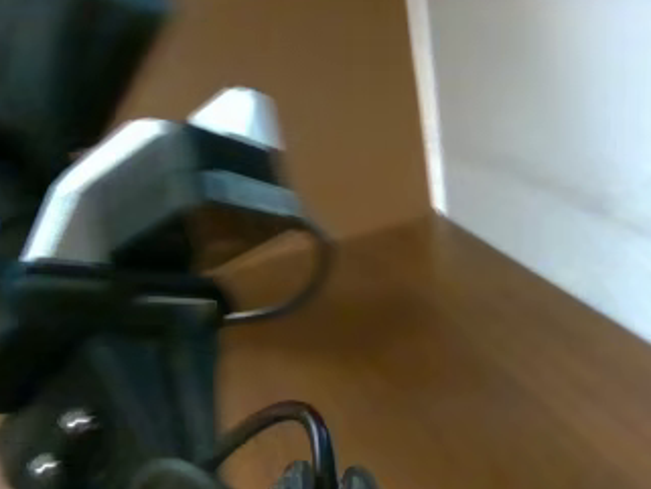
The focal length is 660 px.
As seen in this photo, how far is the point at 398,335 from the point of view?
0.766 meters

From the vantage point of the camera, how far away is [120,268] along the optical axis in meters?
0.203

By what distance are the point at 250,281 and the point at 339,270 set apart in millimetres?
129

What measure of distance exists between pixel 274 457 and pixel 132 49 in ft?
1.506

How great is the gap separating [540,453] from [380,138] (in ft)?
1.895

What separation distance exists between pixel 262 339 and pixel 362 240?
297 mm

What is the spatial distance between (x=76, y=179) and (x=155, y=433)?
77 millimetres

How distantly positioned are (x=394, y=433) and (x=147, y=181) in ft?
1.604

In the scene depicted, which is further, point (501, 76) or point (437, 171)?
point (437, 171)

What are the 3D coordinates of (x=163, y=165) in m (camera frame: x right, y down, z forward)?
(-0.042, -0.020, 0.171)

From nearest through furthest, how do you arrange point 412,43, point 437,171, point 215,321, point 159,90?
point 215,321
point 159,90
point 412,43
point 437,171

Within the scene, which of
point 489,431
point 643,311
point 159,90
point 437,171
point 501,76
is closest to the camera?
point 489,431

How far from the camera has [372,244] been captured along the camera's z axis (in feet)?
3.355

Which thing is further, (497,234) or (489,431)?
(497,234)

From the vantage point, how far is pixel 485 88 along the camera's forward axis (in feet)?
2.834

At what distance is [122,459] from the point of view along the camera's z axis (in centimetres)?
18.9

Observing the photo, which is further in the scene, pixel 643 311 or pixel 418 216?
pixel 418 216

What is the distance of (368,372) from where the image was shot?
0.709 meters

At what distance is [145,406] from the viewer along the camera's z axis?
18.6 centimetres

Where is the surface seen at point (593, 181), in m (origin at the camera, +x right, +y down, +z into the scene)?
(0.289, -0.068, 0.706)

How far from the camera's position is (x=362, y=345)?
0.759m

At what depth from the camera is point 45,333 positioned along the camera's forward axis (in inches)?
6.99

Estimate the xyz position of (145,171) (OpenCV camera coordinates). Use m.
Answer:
(-0.048, -0.019, 0.176)
